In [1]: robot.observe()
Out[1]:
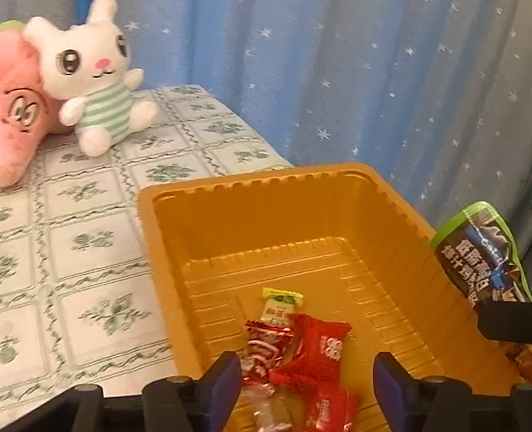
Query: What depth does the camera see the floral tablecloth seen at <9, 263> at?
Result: 325 millimeters
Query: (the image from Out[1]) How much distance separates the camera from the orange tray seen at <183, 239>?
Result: 343 millimeters
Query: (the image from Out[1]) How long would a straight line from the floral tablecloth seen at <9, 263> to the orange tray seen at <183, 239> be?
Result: 164 millimeters
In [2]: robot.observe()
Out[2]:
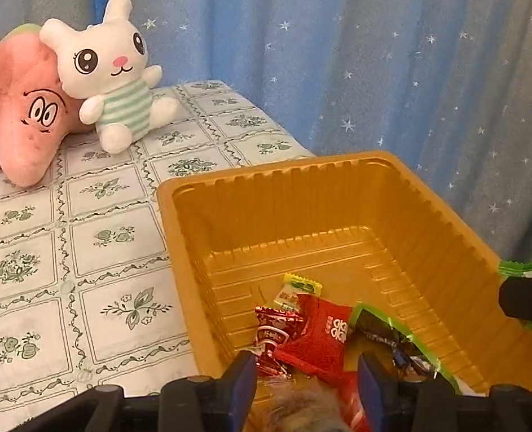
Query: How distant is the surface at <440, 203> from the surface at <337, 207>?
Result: 96 millimeters
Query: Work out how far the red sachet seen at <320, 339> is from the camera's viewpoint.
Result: 259 millimeters
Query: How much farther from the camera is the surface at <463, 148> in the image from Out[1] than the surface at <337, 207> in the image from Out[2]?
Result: 613 millimeters
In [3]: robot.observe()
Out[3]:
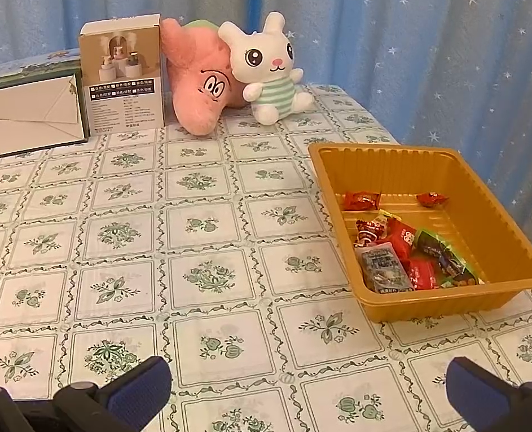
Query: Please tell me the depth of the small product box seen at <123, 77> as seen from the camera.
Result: 638 millimeters
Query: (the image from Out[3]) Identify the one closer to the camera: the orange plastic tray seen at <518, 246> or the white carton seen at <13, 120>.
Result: the orange plastic tray
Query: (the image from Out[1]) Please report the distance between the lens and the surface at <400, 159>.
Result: 1022 millimeters
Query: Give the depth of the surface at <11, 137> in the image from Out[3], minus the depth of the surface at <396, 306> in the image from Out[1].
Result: 285 millimeters
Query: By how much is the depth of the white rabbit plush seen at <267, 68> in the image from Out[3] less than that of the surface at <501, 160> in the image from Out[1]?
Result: 289 millimeters
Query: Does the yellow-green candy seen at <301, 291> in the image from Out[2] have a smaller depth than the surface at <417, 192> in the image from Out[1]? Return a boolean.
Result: true
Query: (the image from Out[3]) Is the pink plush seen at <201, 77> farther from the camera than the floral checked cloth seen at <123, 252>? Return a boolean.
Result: true
